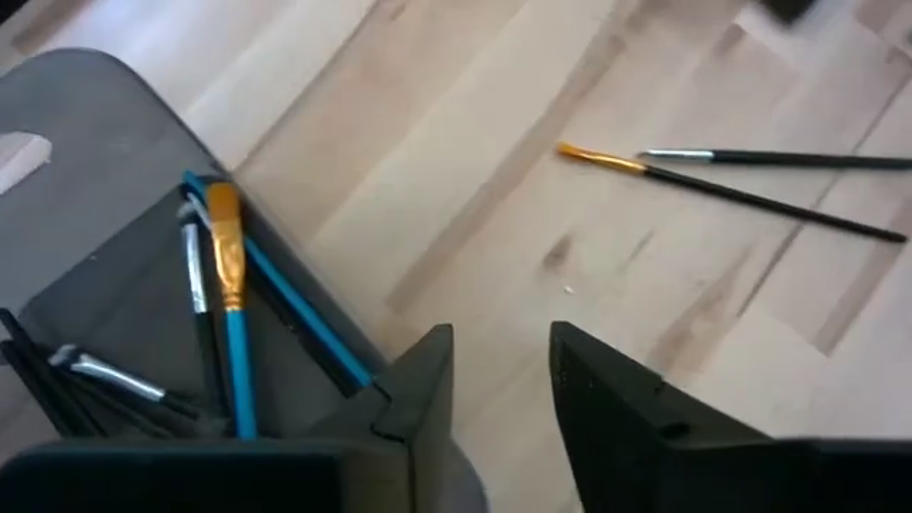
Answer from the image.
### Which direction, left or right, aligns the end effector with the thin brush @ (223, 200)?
left

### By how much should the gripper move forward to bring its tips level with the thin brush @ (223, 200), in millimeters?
roughly 102 mm

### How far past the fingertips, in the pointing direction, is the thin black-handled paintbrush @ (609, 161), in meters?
roughly 0.126 m

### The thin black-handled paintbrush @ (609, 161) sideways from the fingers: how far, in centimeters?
right: 6.0 cm

